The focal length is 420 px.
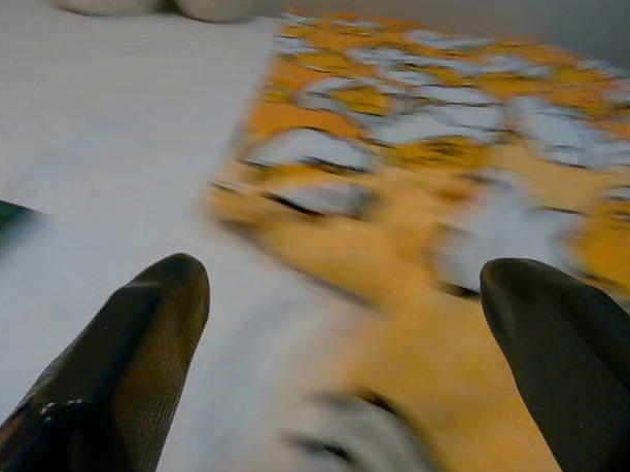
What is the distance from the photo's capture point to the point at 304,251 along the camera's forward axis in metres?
0.316

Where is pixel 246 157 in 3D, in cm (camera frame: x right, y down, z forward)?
(-7.4, -8.4, 45.1)

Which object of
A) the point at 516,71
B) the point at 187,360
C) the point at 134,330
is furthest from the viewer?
the point at 516,71

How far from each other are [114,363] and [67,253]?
12.25 inches

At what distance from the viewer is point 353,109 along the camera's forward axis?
0.594 metres

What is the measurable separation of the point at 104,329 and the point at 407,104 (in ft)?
2.086

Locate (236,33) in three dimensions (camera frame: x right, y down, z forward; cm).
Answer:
(-18.1, -46.6, 95.4)

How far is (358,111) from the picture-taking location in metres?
0.589

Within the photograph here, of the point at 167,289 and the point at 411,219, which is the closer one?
the point at 167,289

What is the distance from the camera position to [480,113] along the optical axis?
0.627 meters

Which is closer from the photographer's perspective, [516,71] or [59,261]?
[59,261]

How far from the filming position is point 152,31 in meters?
0.909

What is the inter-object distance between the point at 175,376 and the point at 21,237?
0.324 meters

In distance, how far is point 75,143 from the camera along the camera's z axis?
18.40 inches

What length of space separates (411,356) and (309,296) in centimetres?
10.2

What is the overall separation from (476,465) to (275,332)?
0.139m

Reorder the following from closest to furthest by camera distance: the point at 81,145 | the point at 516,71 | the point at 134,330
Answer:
the point at 134,330
the point at 81,145
the point at 516,71

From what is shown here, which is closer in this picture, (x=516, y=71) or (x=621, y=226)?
(x=621, y=226)

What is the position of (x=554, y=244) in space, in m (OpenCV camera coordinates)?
(0.151, 0.005, 0.264)

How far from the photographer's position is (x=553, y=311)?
75 mm

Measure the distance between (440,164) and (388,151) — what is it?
6.0 centimetres

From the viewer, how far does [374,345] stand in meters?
0.222

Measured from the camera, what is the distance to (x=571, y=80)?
0.845 m
